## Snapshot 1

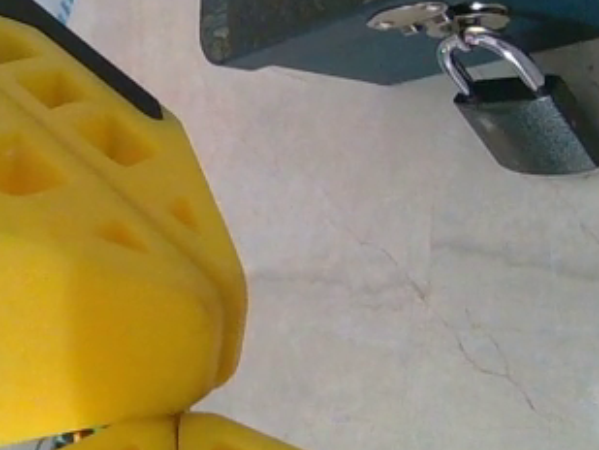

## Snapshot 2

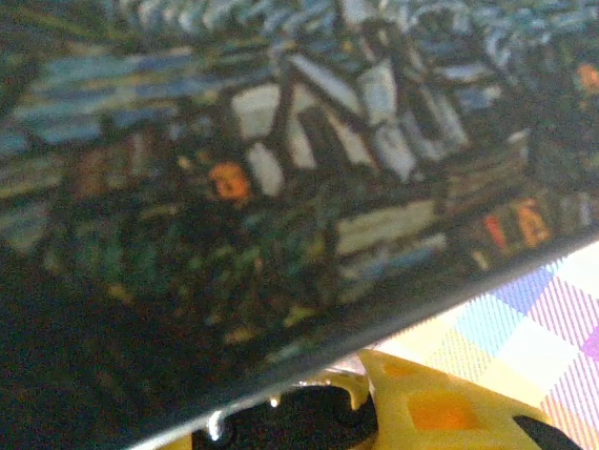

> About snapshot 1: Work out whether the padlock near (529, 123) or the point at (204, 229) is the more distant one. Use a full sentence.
Comparing the point at (204, 229) and the padlock near (529, 123), the more distant object is the padlock near (529, 123).
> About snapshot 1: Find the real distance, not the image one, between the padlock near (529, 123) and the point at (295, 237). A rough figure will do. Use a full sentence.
From the padlock near (529, 123) to the point at (295, 237) it is 14 cm.
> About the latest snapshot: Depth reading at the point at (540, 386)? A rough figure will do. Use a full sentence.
The range from the camera to the point at (540, 386) is 69 cm.
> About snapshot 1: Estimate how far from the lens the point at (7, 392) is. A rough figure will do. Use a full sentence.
The distance from the camera to the point at (7, 392) is 8 cm.
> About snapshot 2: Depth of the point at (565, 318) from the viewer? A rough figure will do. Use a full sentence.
The camera depth at the point at (565, 318) is 70 cm.
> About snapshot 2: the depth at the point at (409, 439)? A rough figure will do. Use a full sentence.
The point at (409, 439) has a depth from the camera of 6 cm.
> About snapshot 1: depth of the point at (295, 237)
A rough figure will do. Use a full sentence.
The estimated depth of the point at (295, 237) from the camera is 33 cm.
